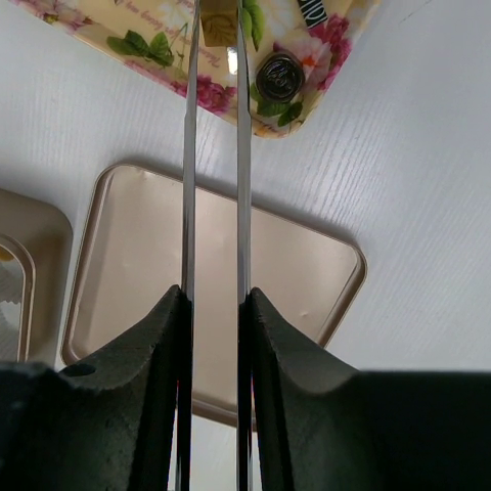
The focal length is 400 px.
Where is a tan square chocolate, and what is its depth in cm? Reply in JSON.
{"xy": [220, 26], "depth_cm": 21.0}
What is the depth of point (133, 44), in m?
0.222
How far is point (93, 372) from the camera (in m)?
0.073
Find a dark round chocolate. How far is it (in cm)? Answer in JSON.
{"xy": [281, 74], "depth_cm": 21.1}
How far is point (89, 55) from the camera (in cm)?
23.0
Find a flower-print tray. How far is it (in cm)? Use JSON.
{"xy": [150, 63], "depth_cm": 22.0}
